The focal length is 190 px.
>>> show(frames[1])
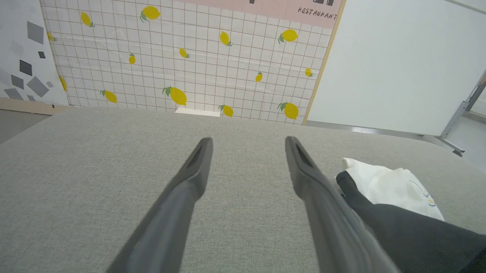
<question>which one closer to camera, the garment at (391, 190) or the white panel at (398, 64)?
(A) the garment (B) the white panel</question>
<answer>A</answer>
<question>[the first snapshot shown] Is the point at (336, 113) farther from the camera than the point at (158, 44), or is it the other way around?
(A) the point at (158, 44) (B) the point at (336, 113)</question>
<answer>B</answer>
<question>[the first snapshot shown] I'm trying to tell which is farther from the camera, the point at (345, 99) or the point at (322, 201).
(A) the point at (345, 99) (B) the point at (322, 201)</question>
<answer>A</answer>
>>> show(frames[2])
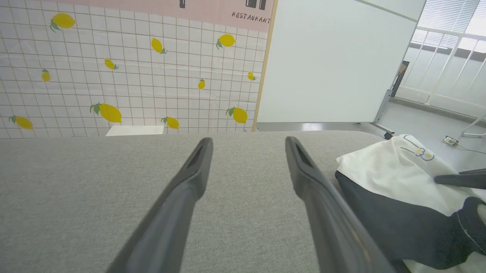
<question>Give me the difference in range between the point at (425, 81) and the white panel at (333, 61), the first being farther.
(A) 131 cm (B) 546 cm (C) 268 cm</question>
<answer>A</answer>
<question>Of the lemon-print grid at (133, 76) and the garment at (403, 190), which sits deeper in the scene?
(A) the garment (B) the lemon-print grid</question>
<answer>B</answer>
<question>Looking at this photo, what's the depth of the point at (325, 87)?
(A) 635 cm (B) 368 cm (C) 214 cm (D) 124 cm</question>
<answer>D</answer>
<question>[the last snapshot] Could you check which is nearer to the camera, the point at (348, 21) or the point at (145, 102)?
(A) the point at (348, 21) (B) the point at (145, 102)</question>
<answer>B</answer>
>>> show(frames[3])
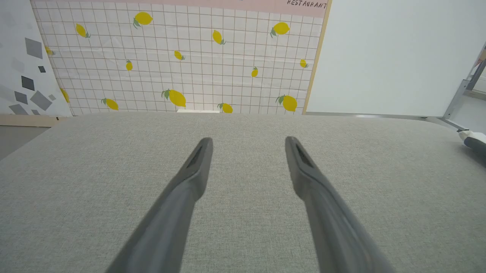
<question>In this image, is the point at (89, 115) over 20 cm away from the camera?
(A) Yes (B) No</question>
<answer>A</answer>
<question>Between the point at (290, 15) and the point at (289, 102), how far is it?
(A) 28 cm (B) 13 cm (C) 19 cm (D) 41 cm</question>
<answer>D</answer>
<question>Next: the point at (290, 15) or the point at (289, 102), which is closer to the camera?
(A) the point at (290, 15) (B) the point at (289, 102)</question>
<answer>A</answer>
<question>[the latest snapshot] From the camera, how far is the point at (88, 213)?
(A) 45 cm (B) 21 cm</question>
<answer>B</answer>
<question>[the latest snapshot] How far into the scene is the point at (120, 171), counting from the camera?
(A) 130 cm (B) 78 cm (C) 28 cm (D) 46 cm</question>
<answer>C</answer>
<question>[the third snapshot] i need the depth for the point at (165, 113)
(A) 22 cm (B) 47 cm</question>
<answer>B</answer>
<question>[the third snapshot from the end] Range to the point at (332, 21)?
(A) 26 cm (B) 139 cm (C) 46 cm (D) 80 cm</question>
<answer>D</answer>
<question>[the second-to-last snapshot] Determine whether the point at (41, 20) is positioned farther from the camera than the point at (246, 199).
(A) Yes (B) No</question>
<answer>A</answer>
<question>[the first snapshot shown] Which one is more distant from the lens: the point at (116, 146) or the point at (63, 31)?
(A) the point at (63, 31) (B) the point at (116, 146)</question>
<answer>A</answer>
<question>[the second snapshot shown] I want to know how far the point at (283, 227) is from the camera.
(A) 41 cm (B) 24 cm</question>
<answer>B</answer>
